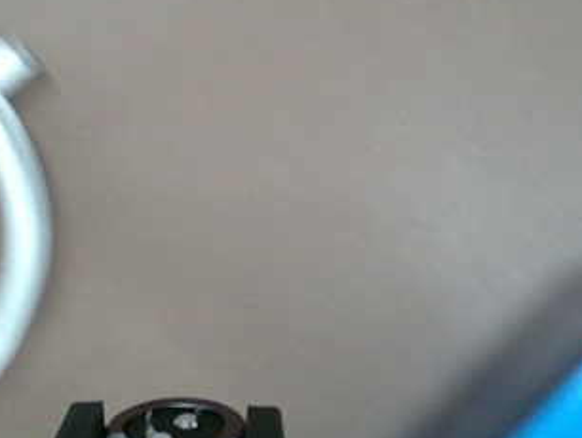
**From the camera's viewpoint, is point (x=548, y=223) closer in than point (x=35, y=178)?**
no

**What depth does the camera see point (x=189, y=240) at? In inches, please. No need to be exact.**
11

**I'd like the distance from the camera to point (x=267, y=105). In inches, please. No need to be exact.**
11

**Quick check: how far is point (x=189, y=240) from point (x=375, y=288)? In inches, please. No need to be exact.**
3

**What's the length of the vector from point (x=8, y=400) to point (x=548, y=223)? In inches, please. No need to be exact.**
9

